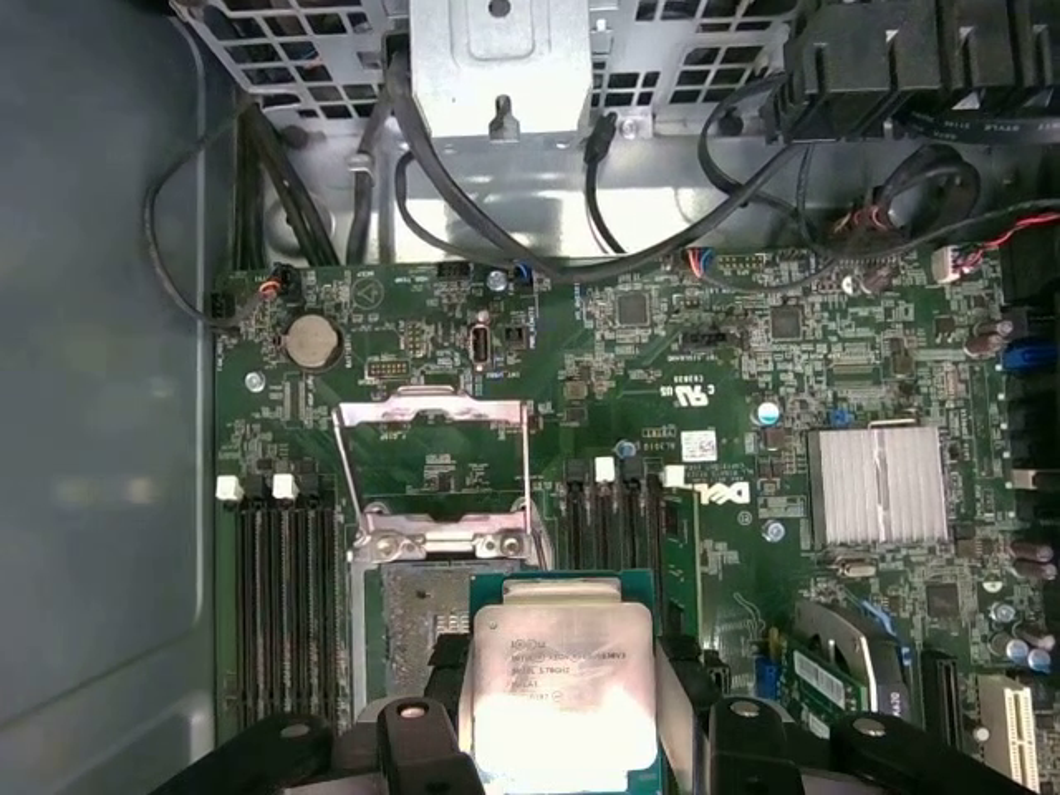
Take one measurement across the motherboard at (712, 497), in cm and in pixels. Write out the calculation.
Actual span ≈ 29.2 cm
Edge pixels: (219, 485), (1015, 505)
Apparent span = √((1015 − 219)² + (505 − 485)²) = 796 px
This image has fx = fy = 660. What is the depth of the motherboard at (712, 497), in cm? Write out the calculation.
Depth = focal length × actual span ÷ apparent span = 660 × 29.2 ÷ 796 = 24.2 cm
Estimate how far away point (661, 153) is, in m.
0.270
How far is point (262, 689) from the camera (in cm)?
24.2
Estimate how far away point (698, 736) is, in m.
0.112
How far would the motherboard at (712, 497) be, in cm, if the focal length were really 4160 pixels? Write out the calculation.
Depth = focal length × actual span ÷ apparent span = 4160 × 29.2 ÷ 796 = 152.6 cm
